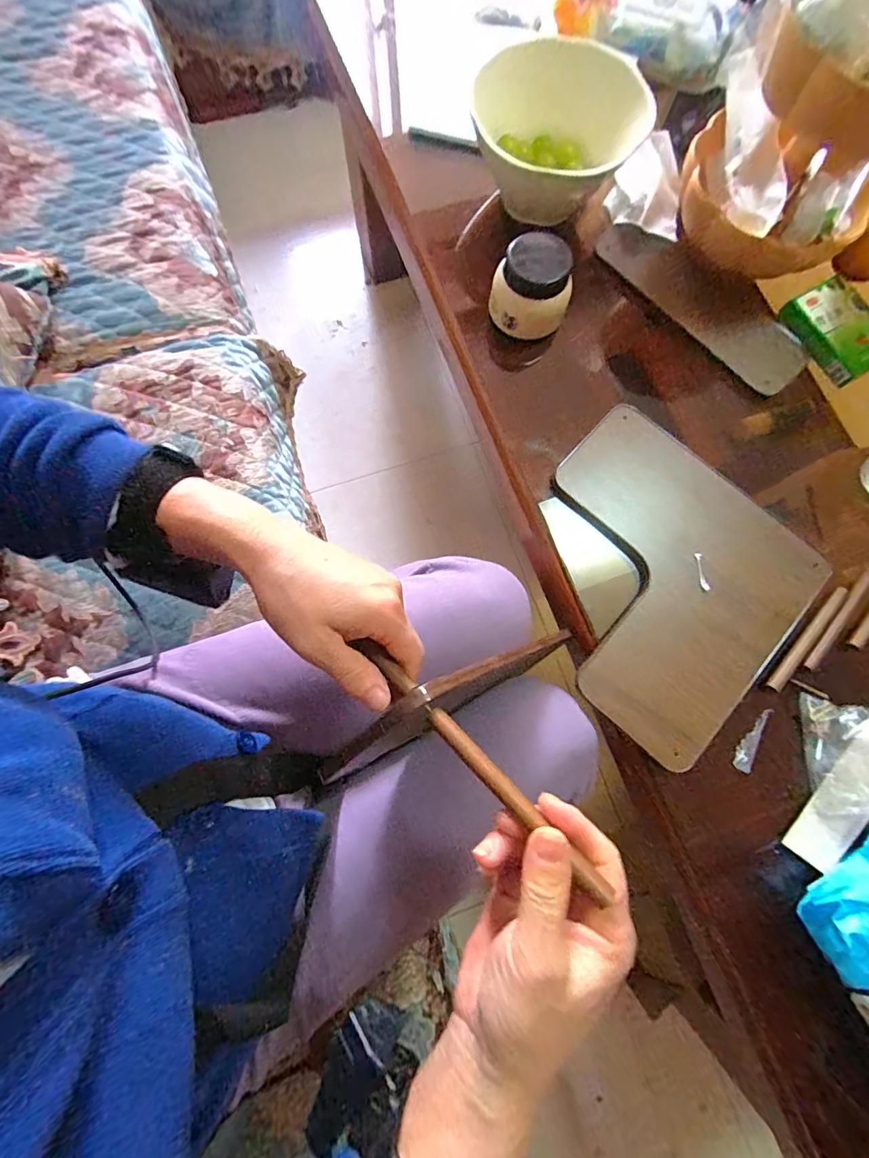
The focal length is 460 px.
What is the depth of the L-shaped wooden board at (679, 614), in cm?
43.8
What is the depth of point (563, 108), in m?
0.465
